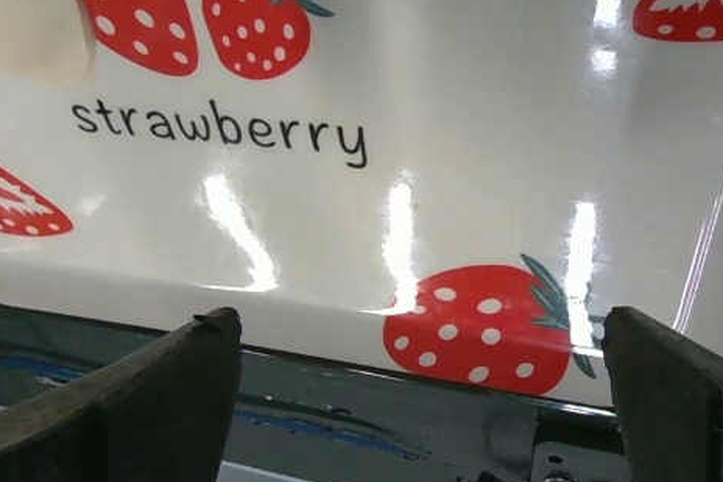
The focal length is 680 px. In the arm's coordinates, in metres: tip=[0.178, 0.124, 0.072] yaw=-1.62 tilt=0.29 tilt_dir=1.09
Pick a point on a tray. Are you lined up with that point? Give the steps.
Tray: at (440, 139)
Going straight down, the gripper lands at: (484, 146)
Gap right in the picture ~ -0.013 m
Gap up in the picture ~ 0.000 m
Picture right, in the arm's axes = (cos(yaw), sin(yaw)) = (cos(-1.62), sin(-1.62)) = (-0.049, -0.999)
Picture up, in the arm's axes = (-sin(yaw), cos(yaw)) = (0.999, -0.049)
Move = gap right * picture right + gap up * picture up = -0.013 * (-0.049, -0.999) + 0.000 * (0.999, -0.049) = (0.001, 0.013) m
Target = tip + move = (0.178, 0.124) + (0.001, 0.013) = (0.179, 0.137) m
Length of the move = sqrt(0.001**2 + 0.013**2) = 0.013 m
Lined up (within 0.02 m)? 0.013 < 0.02, so yes
